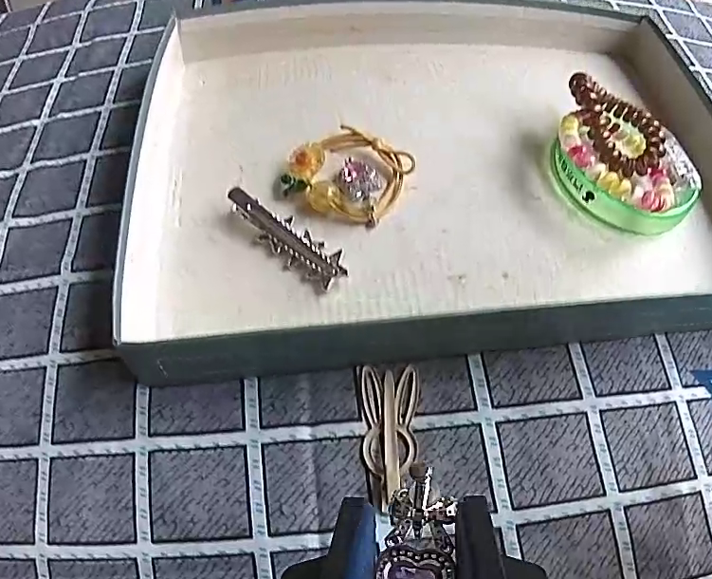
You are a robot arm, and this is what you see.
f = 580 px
Of the surface at (597, 249) and the beige rabbit-shaped clip at (387, 423), is the latter farther from the camera?
[A] Yes [B] No
B
The silver hair clip at (287, 240) is how far from the camera?
[A] 0.24 m [B] 0.12 m [C] 0.49 m [D] 0.98 m
A
Please tell me the depth of the surface at (457, 397) as seen from the camera.
[A] 0.88 m [B] 0.21 m [C] 0.11 m [D] 0.43 m
B
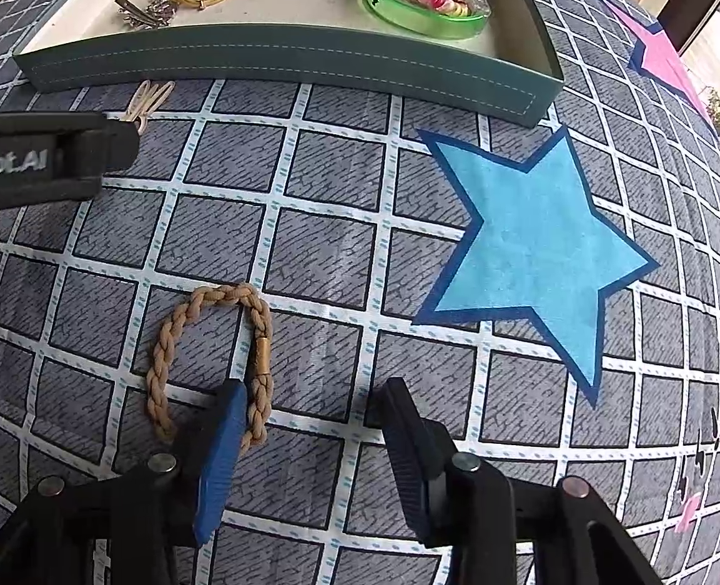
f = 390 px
The surface at (558, 73) is how far from the camera?
[A] 0.28 m [B] 0.14 m [C] 0.57 m [D] 1.16 m
B
Please tell me the depth of the checked bedspread at (322, 218) as seen from the camera.
[A] 0.22 m [B] 0.35 m [C] 0.14 m
C
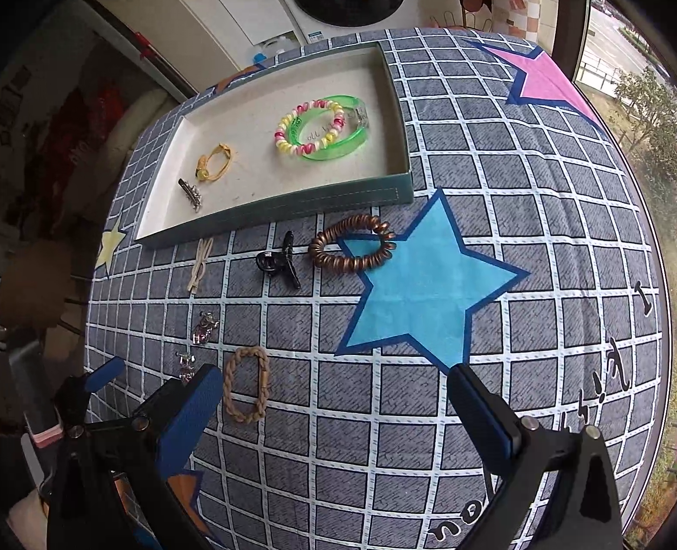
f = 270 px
The surface at (149, 99) is how far from the camera?
[A] 0.80 m [B] 4.84 m [C] 2.66 m [D] 1.46 m
A
Please tell me the depth of the surface at (173, 364) as seen from the camera.
[A] 0.22 m [B] 0.31 m
A
